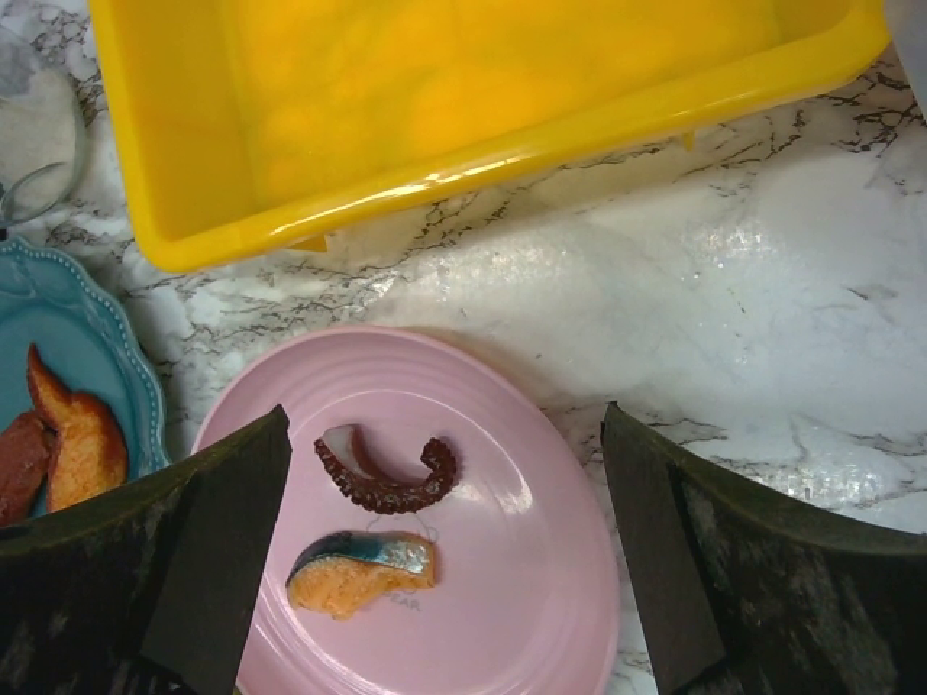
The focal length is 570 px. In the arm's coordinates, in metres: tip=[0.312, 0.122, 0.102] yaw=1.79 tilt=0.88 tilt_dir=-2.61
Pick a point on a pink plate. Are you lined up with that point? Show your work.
Pink plate: at (519, 614)
Spot straight below the gripper: (510, 396)
Gap right in the picture: about -0.004 m
Gap up in the picture: about -0.095 m
Picture right, in the arm's axes = (cos(yaw), sin(yaw)) = (cos(1.79), sin(1.79)) = (-0.217, 0.976)
Picture up, in the arm's axes = (-sin(yaw), cos(yaw)) = (-0.976, -0.217)
Move = gap right * picture right + gap up * picture up = -0.004 * (-0.217, 0.976) + (-0.095) * (-0.976, -0.217) = (0.094, 0.017) m
Target = tip + move = (0.312, 0.122) + (0.094, 0.017) = (0.406, 0.139) m
Length of the move = sqrt(0.094^2 + 0.017^2) = 0.096 m
Lined up (within 0.02 m)? 0.096 >= 0.02, so no
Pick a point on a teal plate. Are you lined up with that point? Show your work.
Teal plate: at (55, 310)
Spot straight below the gripper: (510, 396)
Gap right in the picture: about -0.258 m
Gap up in the picture: about 0.036 m
Picture right, in the arm's axes = (cos(yaw), sin(yaw)) = (cos(1.79), sin(1.79)) = (-0.217, 0.976)
Picture up, in the arm's axes = (-sin(yaw), cos(yaw)) = (-0.976, -0.217)
Move = gap right * picture right + gap up * picture up = -0.258 * (-0.217, 0.976) + 0.036 * (-0.976, -0.217) = (0.021, -0.260) m
Target = tip + move = (0.312, 0.122) + (0.021, -0.260) = (0.333, -0.138) m
Length of the move = sqrt(0.021^2 + (-0.260)^2) = 0.261 m
Lined up (within 0.02 m)? 0.261 >= 0.02, so no
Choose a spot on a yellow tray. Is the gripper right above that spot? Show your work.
Yellow tray: at (278, 122)
Spot straight below the gripper: (510, 396)
Gap right in the picture: about -0.113 m
Gap up in the picture: about 0.119 m
Picture right, in the arm's axes = (cos(yaw), sin(yaw)) = (cos(1.79), sin(1.79)) = (-0.217, 0.976)
Picture up, in the arm's axes = (-sin(yaw), cos(yaw)) = (-0.976, -0.217)
Move = gap right * picture right + gap up * picture up = -0.113 * (-0.217, 0.976) + 0.119 * (-0.976, -0.217) = (-0.092, -0.136) m
Target = tip + move = (0.312, 0.122) + (-0.092, -0.136) = (0.220, -0.014) m
Length of the move = sqrt((-0.092)^2 + (-0.136)^2) = 0.164 m
Lined up (within 0.02 m)? 0.164 >= 0.02, so no
